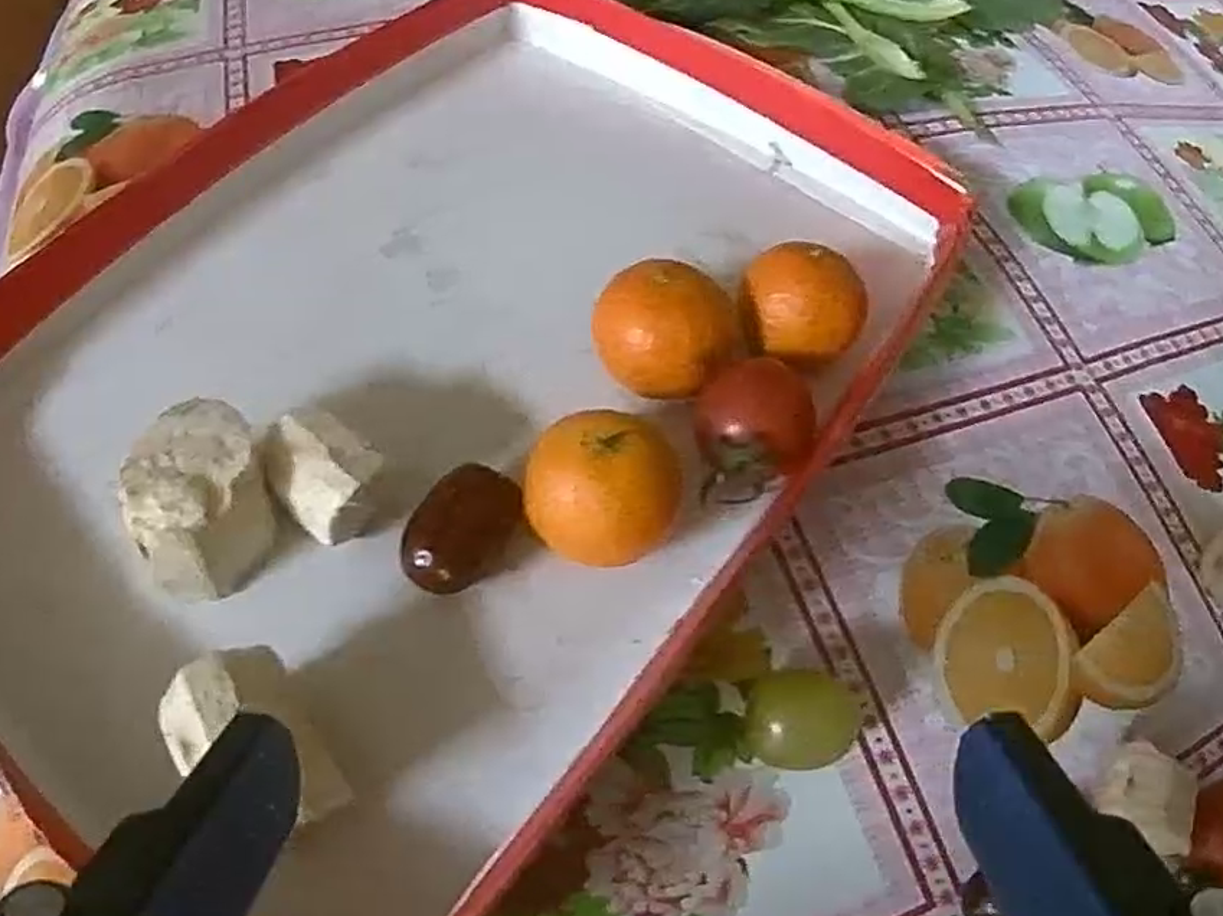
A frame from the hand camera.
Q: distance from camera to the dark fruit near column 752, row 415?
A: ~203 mm
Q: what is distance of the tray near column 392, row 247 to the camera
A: ~253 mm
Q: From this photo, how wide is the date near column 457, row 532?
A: ~21 mm
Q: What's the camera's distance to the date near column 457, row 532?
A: ~188 mm
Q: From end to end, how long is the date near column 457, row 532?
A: ~30 mm
